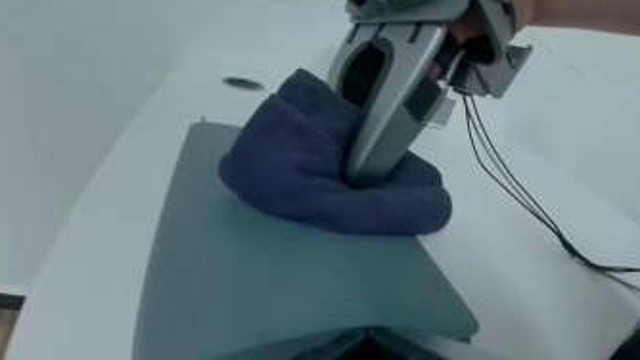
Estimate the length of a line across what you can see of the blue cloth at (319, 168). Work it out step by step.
Real size ≈ 11.5 cm
Endpoints: (251, 117), (405, 234)
Size in the image = √((405 - 251)² + (234 - 117)²) = 193 px
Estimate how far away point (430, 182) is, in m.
0.201
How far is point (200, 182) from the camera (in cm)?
15.8
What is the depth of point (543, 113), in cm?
87.0
